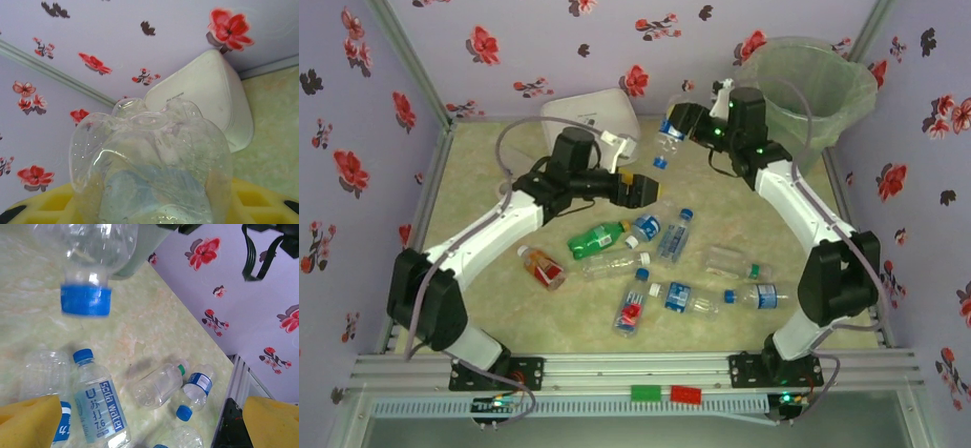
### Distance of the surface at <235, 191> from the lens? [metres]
0.069 meters.

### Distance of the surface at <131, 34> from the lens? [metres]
0.445 meters.

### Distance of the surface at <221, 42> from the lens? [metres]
0.395 meters.

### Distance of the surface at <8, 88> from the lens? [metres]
0.633 meters.

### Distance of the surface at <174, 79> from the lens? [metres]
0.475 meters.

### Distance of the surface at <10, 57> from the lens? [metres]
0.641 meters.

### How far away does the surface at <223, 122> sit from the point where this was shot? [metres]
Close to 0.308 meters.

